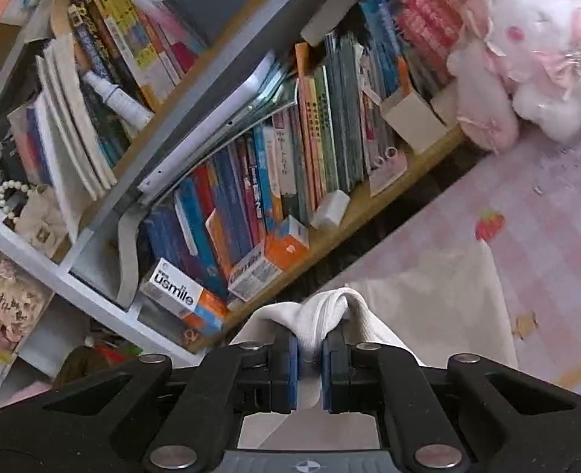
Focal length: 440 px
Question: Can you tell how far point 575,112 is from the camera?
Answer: 359 millimetres

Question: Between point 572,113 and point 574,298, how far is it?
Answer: 183 millimetres

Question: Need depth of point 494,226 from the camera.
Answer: 428 millimetres

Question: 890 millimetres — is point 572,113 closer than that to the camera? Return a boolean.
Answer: true

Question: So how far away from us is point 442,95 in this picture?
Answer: 522 millimetres

